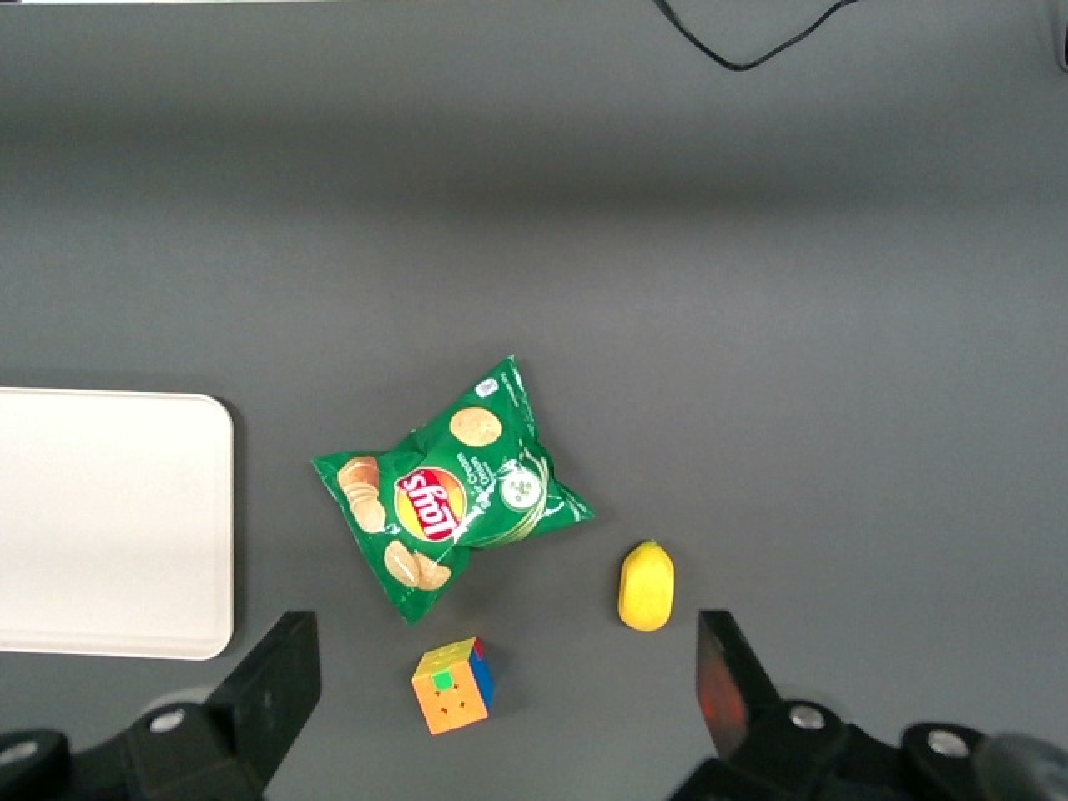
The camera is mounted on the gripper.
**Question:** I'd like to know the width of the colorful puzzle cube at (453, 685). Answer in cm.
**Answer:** 6.3 centimeters

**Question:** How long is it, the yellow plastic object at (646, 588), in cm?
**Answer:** 7.9 centimeters

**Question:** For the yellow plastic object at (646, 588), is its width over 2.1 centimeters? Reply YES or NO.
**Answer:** YES

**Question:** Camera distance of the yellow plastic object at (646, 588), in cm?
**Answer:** 56.9 centimeters

